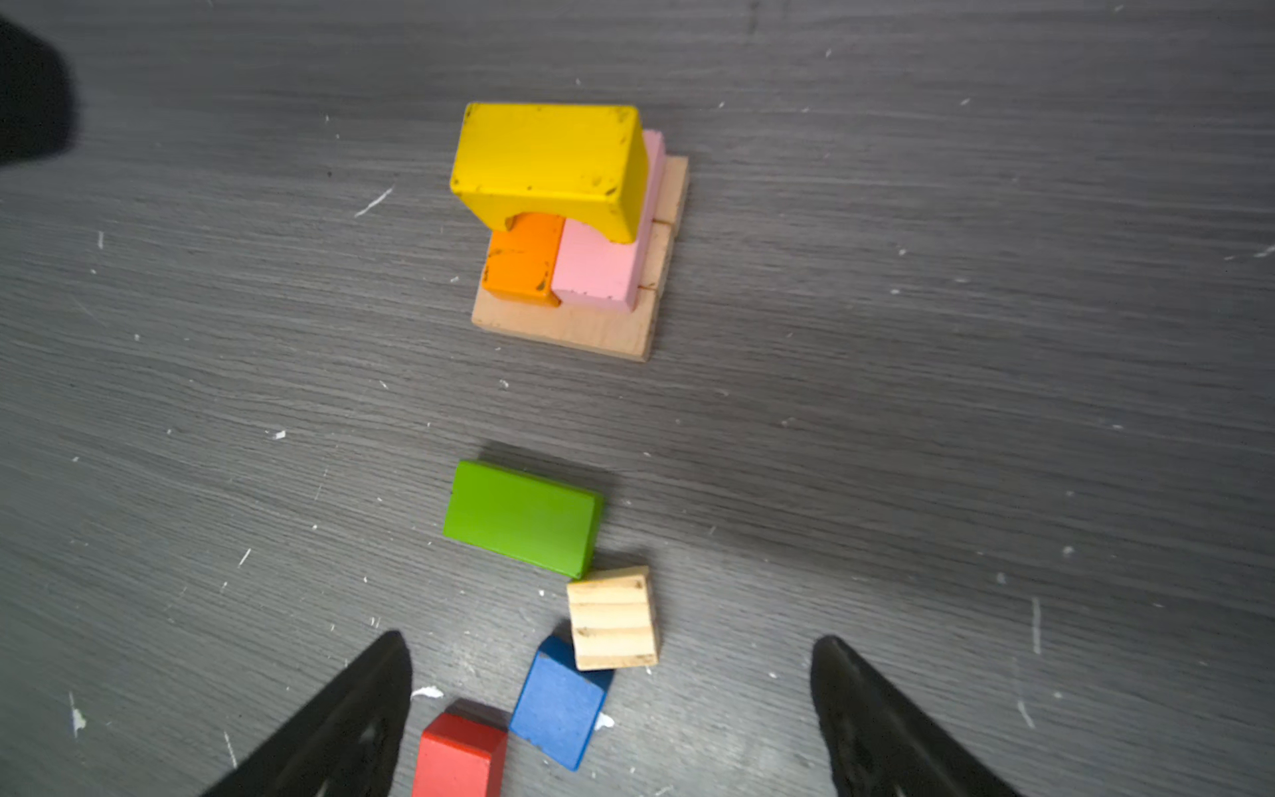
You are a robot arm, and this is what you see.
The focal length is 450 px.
Q: Looking from the red square located at x=459, y=756 in the image, is the yellow block located at x=545, y=161 up or down?
A: Up.
Q: In the image, should the green block located at x=522, y=517 move up or down to reach the blue square located at x=558, y=705?
A: Down.
Q: Measured from the camera's view, what's the offset of the red square located at x=459, y=756 from the plain cube located at x=613, y=618 in left/right, up/down and forward/back?
A: Left by 58 mm, down by 52 mm, forward by 7 mm.
Q: Can you tell me if the plain cube located at x=613, y=618 is too wide for a gripper that opens to 20 mm? True or false?
A: True.
